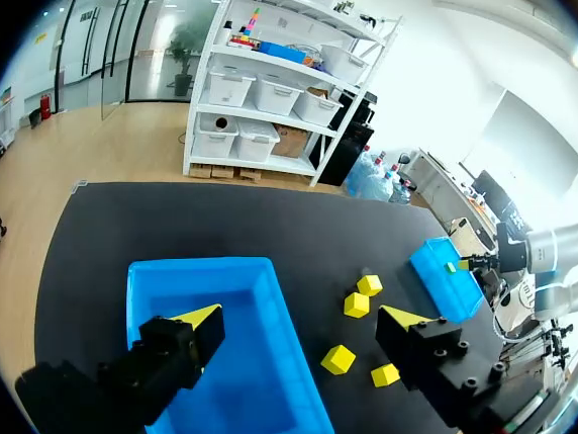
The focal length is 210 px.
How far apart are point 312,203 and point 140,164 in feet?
5.177

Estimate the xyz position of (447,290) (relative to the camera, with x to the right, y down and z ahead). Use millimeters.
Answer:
(365, 165, 370)

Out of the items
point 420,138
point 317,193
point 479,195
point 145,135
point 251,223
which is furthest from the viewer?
point 420,138

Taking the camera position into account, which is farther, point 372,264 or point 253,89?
point 253,89

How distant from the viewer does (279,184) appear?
1788 mm

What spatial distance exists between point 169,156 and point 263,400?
183.8 centimetres

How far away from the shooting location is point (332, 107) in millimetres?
1401

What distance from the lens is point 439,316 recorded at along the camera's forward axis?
1.226ft

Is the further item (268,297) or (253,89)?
(253,89)

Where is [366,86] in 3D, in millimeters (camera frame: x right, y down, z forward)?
(556, -984, 1295)

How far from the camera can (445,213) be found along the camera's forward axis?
2.598m

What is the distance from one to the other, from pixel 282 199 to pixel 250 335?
0.288 m

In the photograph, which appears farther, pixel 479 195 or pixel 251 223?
pixel 479 195

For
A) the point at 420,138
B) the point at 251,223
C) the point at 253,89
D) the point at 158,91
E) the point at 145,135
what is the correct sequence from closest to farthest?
the point at 251,223 → the point at 253,89 → the point at 145,135 → the point at 158,91 → the point at 420,138

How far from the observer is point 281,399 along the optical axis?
18.7 centimetres

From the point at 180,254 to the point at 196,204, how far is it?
10.7 centimetres

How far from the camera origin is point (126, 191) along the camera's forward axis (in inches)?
12.36

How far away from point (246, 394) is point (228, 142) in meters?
1.458

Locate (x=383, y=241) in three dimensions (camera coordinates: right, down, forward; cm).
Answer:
(23.6, 5.9, 49.3)

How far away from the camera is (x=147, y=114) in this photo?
190.4 cm

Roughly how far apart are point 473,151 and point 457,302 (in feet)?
12.670

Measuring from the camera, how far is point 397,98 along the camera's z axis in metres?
2.068

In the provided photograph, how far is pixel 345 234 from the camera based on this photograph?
0.453 metres
